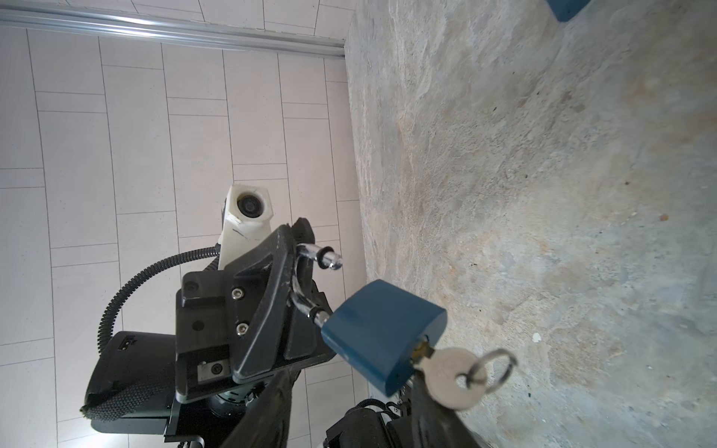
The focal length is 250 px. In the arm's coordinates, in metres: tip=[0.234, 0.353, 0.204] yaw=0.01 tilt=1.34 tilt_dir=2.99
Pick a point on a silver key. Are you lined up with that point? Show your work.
Silver key: at (452, 363)
Where the gripper would land if it went straight down: (676, 315)
Offset right in the image ≈ 0.016 m (measured parallel to the ground, though from here the point appears left of the landing spot)
Offset up in the image ≈ 0.018 m (measured parallel to the ground, though from here the point appears below the landing spot)
Image right, in the arm's axes = (cos(yaw), sin(yaw)) = (cos(0.01), sin(0.01)) = (1.000, 0.010)
Image up, in the arm's axes = (-sin(yaw), cos(yaw)) = (-0.010, 1.000)
Move = offset right × image right + offset up × image up = 0.016 × (1.000, 0.010) + 0.018 × (-0.010, 1.000) = (0.016, 0.018) m
Target = tip + move = (0.234, 0.353) + (0.016, 0.018) = (0.250, 0.371) m
Distance to move = √(0.016² + 0.018²) = 0.024 m
Lined up (within 0.02 m)? 0.024 ≥ 0.02, so no
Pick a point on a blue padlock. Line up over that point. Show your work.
Blue padlock: at (384, 319)
Where the gripper would land if it went straight down: (676, 315)
Offset right in the image ≈ -0.007 m
Offset up in the image ≈ 0.019 m
Image right, in the arm's axes = (cos(yaw), sin(yaw)) = (cos(0.01), sin(0.01)) = (1.000, 0.010)
Image up, in the arm's axes = (-sin(yaw), cos(yaw)) = (-0.010, 1.000)
Move = offset right × image right + offset up × image up = -0.007 × (1.000, 0.010) + 0.019 × (-0.010, 1.000) = (-0.007, 0.019) m
Target = tip + move = (0.234, 0.353) + (-0.007, 0.019) = (0.227, 0.372) m
Distance to move = √((-0.007)² + 0.019²) = 0.02025 m
Lined up before the move (within 0.02 m)? 0.02025 ≥ 0.02, so no
